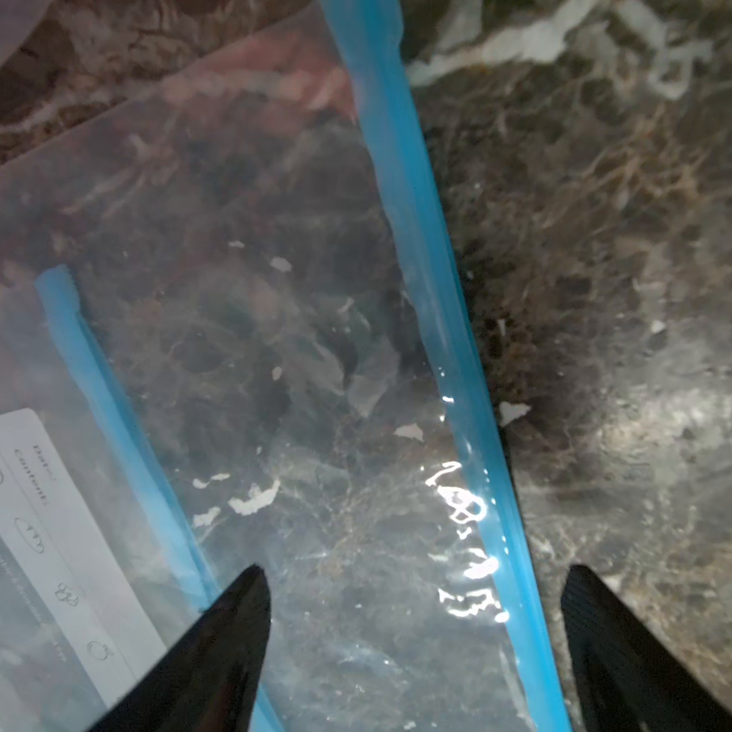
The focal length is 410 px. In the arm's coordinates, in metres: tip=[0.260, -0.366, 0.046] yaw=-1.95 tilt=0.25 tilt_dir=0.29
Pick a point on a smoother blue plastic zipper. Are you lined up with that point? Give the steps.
Smoother blue plastic zipper: at (380, 32)
Spot straight below the gripper: (427, 509)
Error right in the picture ≈ -0.010 m
Error up in the picture ≈ 0.113 m
Picture right, in the arm's axes = (cos(yaw), sin(yaw)) = (cos(-1.95), sin(-1.95)) = (-0.370, -0.929)
Picture up, in the arm's axes = (-sin(yaw), cos(yaw)) = (0.929, -0.370)
Move = error right * picture right + error up * picture up = -0.010 * (-0.370, -0.929) + 0.113 * (0.929, -0.370) = (0.109, -0.033) m
New position = tip + move = (0.260, -0.366) + (0.109, -0.033) = (0.369, -0.399) m
Length of the move = sqrt(0.109^2 + (-0.033)^2) = 0.114 m
Lined up (within 0.02 m)? 0.114 >= 0.02, so no
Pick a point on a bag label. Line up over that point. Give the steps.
Bag label: at (2, 453)
Spot straight below the gripper: (427, 509)
Error right in the picture ≈ -0.156 m
Error up in the picture ≈ 0.002 m
Picture right, in the arm's axes = (cos(yaw), sin(yaw)) = (cos(-1.95), sin(-1.95)) = (-0.370, -0.929)
Picture up, in the arm's axes = (-sin(yaw), cos(yaw)) = (0.929, -0.370)
Move = error right * picture right + error up * picture up = -0.156 * (-0.370, -0.929) + 0.002 * (0.929, -0.370) = (0.060, 0.144) m
New position = tip + move = (0.260, -0.366) + (0.060, 0.144) = (0.320, -0.222) m
Length of the move = sqrt(0.060^2 + 0.144^2) = 0.156 m
Lined up before the move (within 0.02 m)? 0.156 >= 0.02, so no
